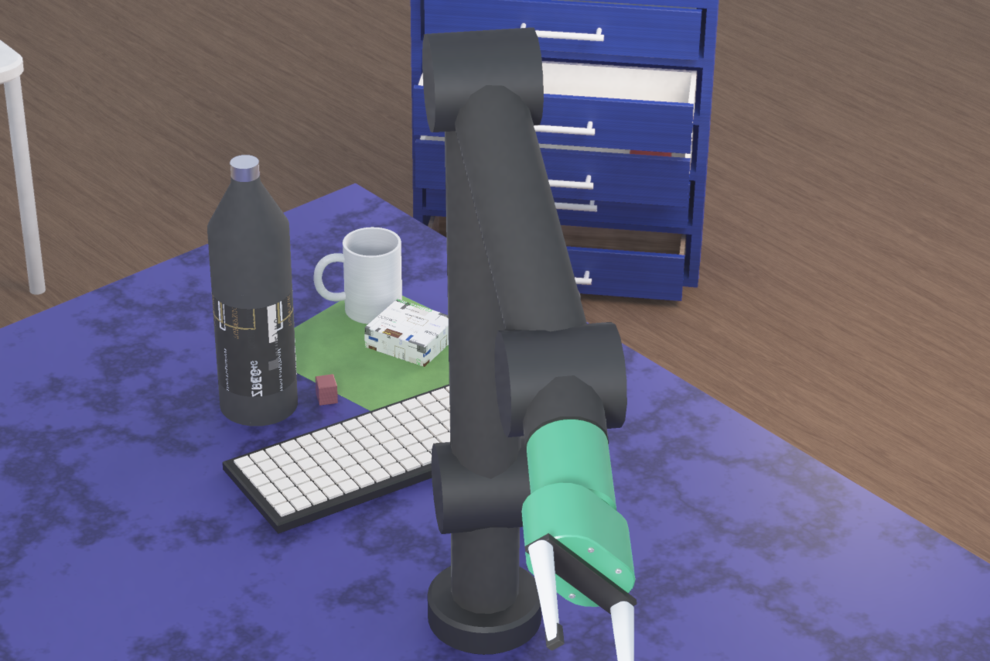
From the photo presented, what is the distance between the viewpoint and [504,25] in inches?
149.36

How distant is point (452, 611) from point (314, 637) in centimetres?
14.0

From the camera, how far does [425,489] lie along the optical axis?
2.38 m

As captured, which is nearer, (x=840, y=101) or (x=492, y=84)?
(x=492, y=84)

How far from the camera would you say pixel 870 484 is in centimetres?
355.3

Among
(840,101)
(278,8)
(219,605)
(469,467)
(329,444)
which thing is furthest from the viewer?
(278,8)

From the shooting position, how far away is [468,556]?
2.12 metres

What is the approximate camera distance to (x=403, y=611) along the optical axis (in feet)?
7.25

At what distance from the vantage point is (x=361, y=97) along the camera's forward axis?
15.285 ft

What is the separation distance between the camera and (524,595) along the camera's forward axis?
2.18 meters

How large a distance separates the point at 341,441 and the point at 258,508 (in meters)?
0.13

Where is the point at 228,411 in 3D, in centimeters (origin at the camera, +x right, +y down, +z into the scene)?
(-29.7, 9.0, 247.5)

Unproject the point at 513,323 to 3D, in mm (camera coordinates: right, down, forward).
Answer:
(15, -5, 1795)

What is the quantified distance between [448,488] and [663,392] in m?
0.53

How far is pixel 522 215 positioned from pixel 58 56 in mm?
3178

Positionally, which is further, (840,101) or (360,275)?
(840,101)

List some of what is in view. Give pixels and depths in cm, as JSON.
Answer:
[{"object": "bottle", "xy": [252, 301], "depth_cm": 238.1}, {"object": "box", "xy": [408, 333], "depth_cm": 257.8}]

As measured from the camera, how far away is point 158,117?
4578 mm
